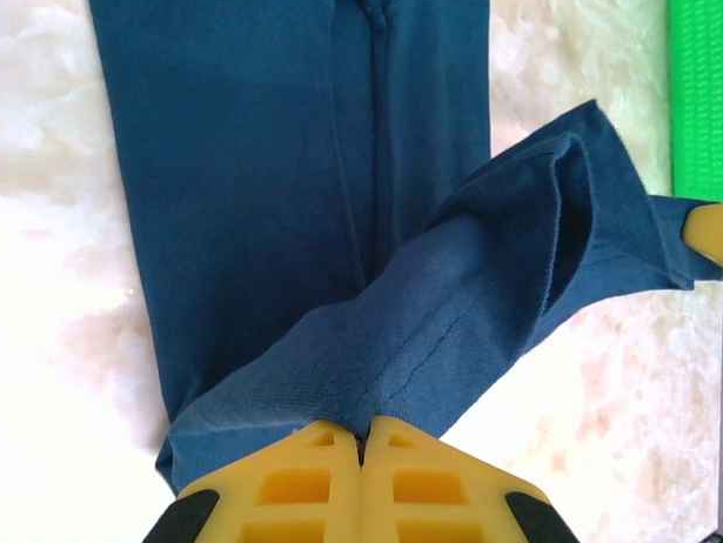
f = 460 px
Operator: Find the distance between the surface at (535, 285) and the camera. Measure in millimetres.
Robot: 127 millimetres
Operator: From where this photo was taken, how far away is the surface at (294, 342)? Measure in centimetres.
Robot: 12.6 centimetres
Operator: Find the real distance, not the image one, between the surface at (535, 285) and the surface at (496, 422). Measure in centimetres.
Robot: 22.3 centimetres
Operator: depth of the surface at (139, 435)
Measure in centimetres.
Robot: 19.2 centimetres
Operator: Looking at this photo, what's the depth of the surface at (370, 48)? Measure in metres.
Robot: 0.249 metres
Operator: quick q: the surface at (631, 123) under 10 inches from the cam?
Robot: Nope
